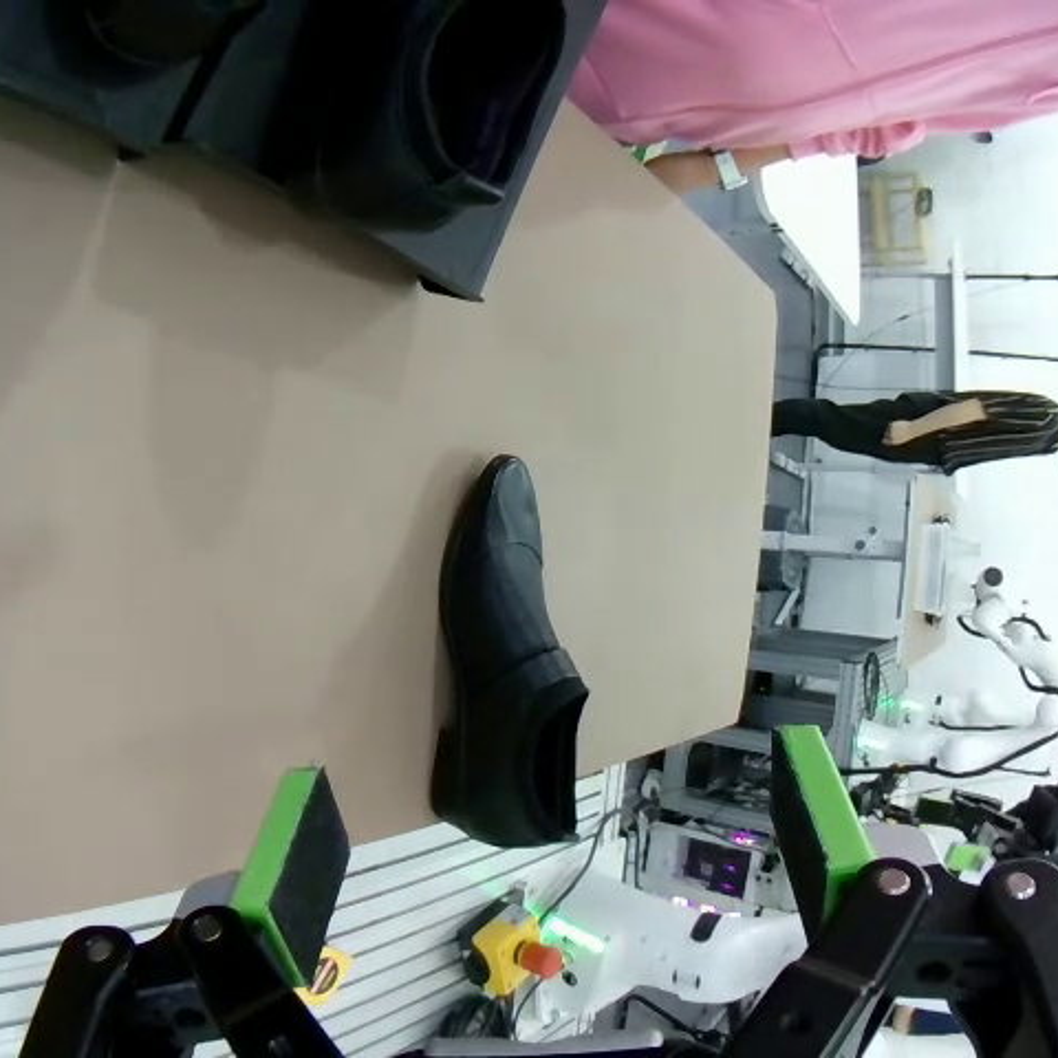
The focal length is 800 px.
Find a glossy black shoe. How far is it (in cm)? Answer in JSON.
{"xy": [503, 770], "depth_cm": 50.4}
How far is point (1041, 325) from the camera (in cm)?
352.2
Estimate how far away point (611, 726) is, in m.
0.76
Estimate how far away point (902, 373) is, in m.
4.09
